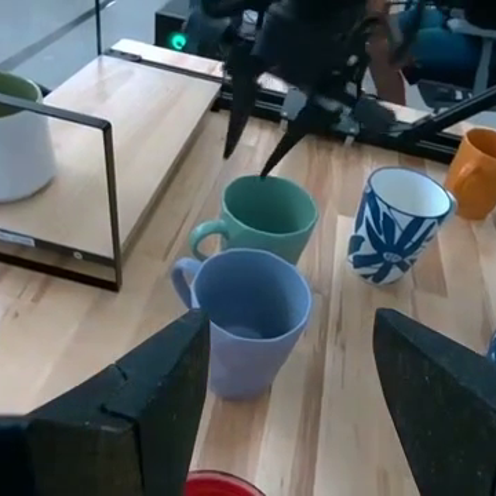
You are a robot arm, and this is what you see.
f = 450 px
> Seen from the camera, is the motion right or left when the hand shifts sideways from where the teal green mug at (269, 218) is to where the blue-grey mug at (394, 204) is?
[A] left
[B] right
B
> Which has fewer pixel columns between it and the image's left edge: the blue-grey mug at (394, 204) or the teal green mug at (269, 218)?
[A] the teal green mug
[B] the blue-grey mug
A
